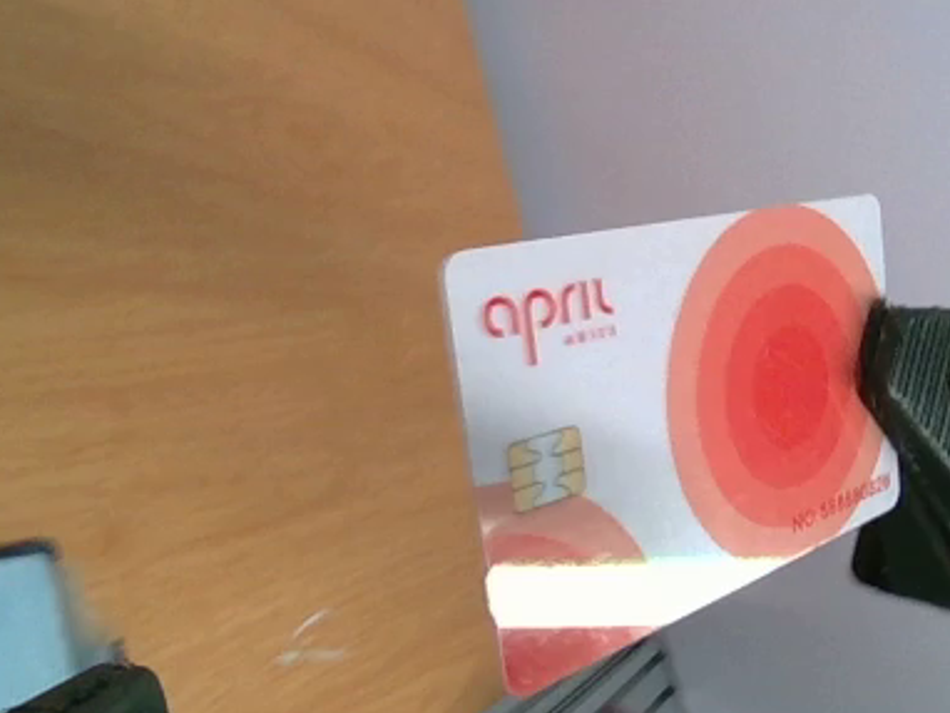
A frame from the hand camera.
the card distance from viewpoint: 0.127 metres.
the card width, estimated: 0.051 metres.
